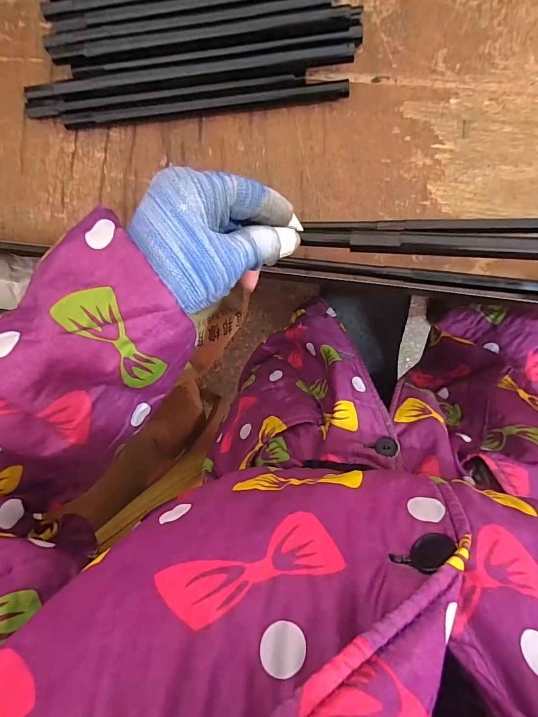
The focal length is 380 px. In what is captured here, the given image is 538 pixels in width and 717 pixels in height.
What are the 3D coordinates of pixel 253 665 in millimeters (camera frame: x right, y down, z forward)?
(-6, 107, 133)

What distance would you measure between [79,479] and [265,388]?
217 millimetres

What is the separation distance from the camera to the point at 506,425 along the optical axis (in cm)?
34.5

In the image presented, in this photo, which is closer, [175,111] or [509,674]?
[509,674]

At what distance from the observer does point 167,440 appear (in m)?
0.640

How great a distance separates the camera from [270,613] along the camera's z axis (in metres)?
0.145

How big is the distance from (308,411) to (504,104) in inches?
11.57

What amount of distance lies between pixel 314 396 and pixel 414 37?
0.312 metres

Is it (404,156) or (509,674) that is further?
(404,156)

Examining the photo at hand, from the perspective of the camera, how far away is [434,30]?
284 mm

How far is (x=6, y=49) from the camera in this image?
32.2 cm

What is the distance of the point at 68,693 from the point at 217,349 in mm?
646

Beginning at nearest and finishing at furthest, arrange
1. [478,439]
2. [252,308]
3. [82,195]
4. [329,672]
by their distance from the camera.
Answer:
[329,672], [82,195], [478,439], [252,308]

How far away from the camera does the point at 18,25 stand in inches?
12.63

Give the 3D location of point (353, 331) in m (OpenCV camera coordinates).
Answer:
(0.101, -0.033, 0.455)

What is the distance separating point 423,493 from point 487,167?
9.87 inches

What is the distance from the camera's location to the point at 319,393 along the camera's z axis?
1.322 feet

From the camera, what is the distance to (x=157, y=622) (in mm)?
136

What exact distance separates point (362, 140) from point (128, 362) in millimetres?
245

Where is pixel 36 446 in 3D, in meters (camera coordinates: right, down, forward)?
(-0.126, 0.048, 0.206)

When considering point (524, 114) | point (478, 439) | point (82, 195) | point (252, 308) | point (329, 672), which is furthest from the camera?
point (252, 308)

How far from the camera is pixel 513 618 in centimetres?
13.7

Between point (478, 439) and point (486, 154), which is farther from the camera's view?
point (478, 439)
